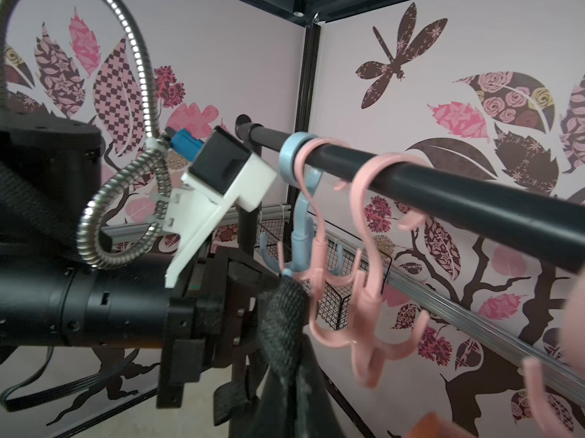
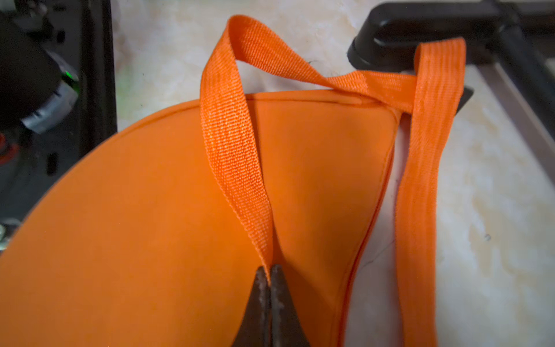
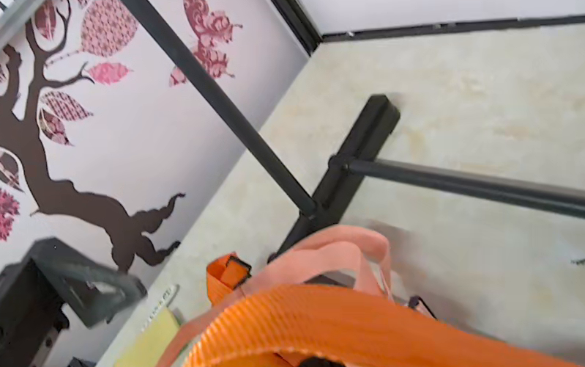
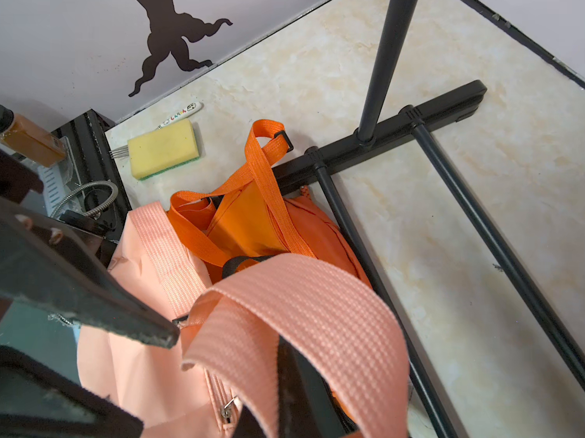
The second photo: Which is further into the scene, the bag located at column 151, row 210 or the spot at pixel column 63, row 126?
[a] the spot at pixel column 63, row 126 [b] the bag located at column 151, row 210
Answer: [a]
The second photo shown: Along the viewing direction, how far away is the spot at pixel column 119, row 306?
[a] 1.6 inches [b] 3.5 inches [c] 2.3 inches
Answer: [b]
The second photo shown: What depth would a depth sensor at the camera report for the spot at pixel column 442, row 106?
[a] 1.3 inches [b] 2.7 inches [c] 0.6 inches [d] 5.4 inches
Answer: [d]
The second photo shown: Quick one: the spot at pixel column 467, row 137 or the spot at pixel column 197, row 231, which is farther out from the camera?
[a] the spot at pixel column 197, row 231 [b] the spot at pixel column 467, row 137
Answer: [b]
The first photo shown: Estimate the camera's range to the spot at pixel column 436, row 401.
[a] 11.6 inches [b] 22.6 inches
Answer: [b]
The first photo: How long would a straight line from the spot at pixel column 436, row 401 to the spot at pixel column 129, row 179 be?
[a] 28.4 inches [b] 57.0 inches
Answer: [a]
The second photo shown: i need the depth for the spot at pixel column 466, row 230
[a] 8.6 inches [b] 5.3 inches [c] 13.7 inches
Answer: [b]
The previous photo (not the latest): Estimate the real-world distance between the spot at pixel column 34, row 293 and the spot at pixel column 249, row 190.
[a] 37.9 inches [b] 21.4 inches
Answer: [b]
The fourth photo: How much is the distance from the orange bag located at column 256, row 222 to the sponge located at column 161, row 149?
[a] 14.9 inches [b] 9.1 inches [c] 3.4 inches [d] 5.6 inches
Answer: [b]
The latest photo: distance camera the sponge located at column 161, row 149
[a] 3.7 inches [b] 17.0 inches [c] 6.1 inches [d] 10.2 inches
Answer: [b]
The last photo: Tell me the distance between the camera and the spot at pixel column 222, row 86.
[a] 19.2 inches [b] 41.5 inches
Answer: [a]
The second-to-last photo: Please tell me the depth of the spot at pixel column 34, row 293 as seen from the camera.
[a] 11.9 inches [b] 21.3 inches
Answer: [a]
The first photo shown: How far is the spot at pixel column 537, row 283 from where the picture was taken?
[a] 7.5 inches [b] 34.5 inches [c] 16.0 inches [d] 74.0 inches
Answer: [c]
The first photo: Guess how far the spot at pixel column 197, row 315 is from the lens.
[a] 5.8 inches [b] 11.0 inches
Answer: [a]
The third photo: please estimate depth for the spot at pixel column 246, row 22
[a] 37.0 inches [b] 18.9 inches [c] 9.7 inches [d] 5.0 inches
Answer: [a]
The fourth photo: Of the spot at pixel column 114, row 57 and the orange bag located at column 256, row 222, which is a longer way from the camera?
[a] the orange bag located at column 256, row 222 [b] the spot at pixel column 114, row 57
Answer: [b]
